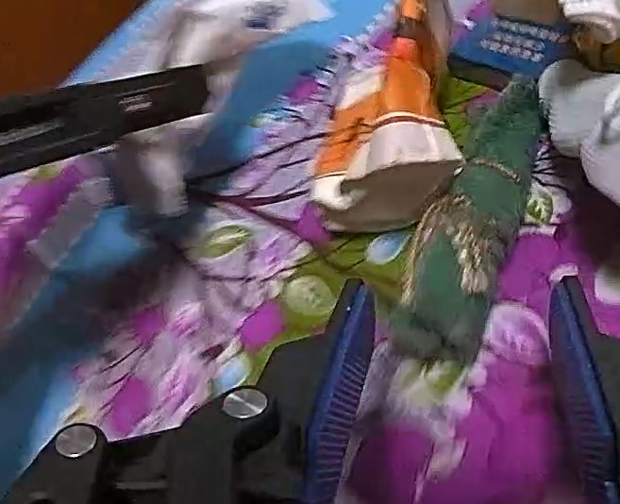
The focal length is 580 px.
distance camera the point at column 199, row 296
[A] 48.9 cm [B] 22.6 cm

B

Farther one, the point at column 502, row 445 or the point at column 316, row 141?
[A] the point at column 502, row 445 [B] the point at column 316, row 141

B

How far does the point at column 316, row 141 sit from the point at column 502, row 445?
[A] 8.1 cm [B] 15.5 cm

B

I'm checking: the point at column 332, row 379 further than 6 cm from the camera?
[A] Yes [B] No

A

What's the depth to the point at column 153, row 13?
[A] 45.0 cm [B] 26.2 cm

A

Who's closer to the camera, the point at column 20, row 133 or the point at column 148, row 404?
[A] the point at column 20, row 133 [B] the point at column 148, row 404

A

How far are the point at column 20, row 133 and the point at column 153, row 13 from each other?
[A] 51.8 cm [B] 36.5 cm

B

